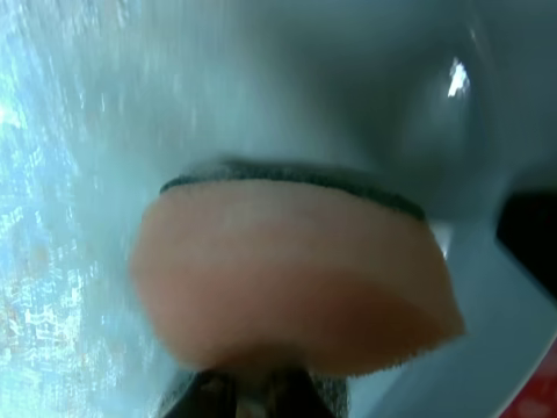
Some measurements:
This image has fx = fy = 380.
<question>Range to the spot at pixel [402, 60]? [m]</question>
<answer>Depth: 0.085 meters.</answer>
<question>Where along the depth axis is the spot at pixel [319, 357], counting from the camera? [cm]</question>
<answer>Approximately 8.7 centimeters.</answer>
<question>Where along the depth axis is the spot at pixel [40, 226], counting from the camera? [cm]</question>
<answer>Estimated at 7.5 centimeters.</answer>
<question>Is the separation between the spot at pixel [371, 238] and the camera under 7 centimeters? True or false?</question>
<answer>False</answer>
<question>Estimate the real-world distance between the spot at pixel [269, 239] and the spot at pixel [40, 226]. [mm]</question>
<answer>Estimated: 49 millimeters.</answer>
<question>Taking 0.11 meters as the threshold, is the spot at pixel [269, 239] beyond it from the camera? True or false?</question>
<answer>False</answer>
